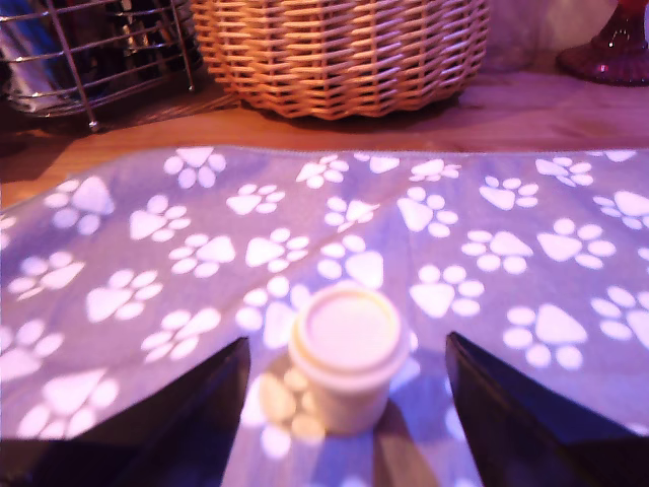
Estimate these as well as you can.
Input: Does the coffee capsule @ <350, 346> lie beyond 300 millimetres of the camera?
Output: No
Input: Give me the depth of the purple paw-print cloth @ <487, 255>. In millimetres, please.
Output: 219 millimetres
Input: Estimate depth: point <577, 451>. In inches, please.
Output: 2.7 inches
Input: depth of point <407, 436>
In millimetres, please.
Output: 150 millimetres
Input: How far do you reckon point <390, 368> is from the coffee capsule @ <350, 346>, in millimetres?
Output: 13 millimetres
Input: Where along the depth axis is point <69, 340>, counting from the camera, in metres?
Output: 0.189 metres
